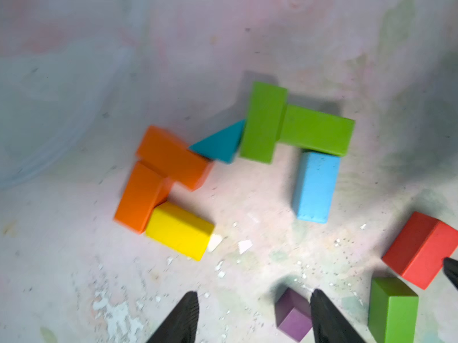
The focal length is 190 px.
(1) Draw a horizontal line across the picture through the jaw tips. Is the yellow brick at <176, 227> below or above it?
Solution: The yellow brick at <176, 227> appears above the jaw tips in the picture.
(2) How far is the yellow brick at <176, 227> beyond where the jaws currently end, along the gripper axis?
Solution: Around 7.9 cm forward.
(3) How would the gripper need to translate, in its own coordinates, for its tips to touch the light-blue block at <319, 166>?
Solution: 5.7 cm right, 2.2 cm up and 9.2 cm forward, relative to the hand.
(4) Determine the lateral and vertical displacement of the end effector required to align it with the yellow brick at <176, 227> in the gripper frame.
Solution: Aligning the claw with the yellow brick at <176, 227> in the tool frame takes 7.3 cm left and 3.0 cm down.
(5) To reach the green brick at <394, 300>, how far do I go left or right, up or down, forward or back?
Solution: 13.5 cm right, 9.3 cm down and 5.4 cm forward to reach the green brick at <394, 300>.
